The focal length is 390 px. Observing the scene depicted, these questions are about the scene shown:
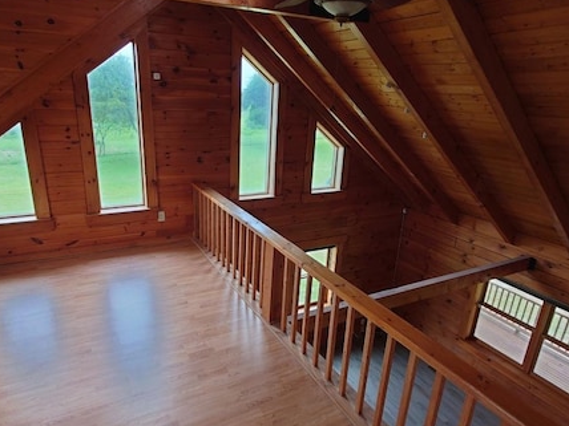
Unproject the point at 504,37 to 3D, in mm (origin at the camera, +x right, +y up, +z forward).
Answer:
(1365, 1094, 2516)

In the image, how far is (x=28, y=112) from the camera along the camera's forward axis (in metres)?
3.43

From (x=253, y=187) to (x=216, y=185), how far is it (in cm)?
57

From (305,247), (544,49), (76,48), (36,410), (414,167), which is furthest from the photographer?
(305,247)

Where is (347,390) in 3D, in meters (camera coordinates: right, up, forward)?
(0.38, -1.10, 2.38)

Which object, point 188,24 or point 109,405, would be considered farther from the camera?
point 188,24

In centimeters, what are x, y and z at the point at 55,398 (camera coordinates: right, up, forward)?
(-133, -108, 214)

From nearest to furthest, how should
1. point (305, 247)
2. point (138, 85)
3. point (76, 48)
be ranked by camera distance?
point (76, 48), point (138, 85), point (305, 247)

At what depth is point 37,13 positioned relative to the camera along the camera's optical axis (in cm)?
295

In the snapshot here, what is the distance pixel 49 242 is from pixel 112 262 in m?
0.69

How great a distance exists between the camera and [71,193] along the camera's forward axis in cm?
383

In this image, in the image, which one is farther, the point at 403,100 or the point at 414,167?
the point at 414,167

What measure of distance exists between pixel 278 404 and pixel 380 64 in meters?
2.60

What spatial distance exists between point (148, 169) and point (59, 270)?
135cm

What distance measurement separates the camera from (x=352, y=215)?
18.9 ft

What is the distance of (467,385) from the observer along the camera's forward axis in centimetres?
153

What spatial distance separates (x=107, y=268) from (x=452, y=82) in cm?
348

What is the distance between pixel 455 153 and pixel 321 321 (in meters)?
2.36

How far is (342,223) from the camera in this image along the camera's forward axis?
225 inches

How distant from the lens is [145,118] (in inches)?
155

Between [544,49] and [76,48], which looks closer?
[544,49]

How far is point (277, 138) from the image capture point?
4.80 m

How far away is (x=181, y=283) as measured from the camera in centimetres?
350
